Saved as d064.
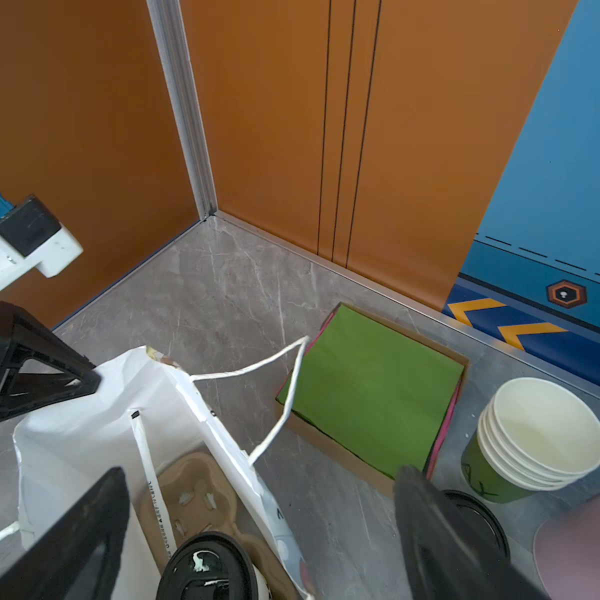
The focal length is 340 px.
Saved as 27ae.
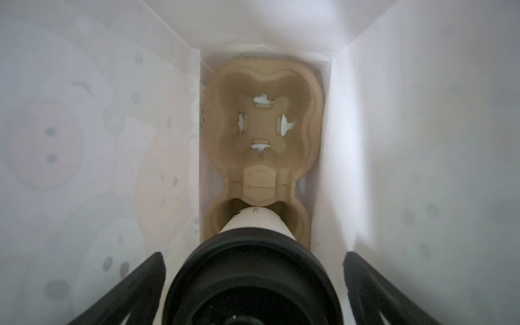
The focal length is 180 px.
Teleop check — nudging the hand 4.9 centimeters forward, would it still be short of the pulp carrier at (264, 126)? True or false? True.
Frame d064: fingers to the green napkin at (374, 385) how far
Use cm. 43.3 centimeters.
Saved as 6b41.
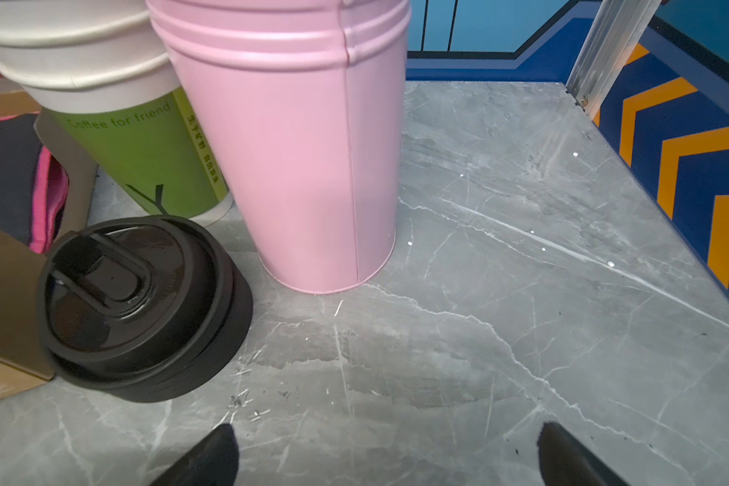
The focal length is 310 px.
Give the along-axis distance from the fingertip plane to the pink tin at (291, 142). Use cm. 6.8 centimeters.
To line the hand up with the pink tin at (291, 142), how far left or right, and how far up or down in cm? Left 4.0 centimeters / up 7.4 centimeters.
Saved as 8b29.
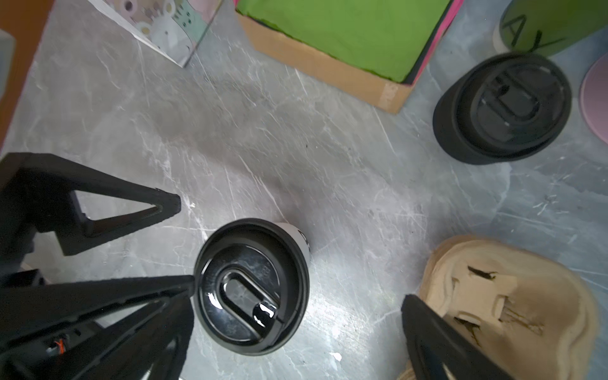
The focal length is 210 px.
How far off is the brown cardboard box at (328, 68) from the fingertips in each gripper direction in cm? Right 3.1 centimeters / up 9.0 centimeters / forward 19.7 centimeters.
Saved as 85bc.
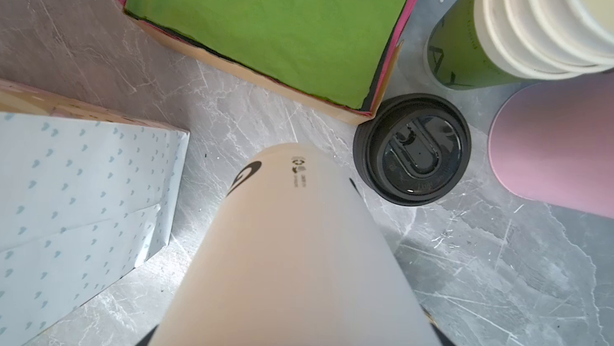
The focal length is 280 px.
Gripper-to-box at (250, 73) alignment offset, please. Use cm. Left 3.8 centimeters / up 5.8 centimeters.
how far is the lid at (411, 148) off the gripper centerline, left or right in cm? Right 9.1 centimeters.
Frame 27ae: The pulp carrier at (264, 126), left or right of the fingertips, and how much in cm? Right 0.8 centimeters.
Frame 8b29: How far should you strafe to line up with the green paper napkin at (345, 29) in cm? Right 4.8 centimeters.
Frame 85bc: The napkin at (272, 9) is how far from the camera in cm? 22.5 centimeters.
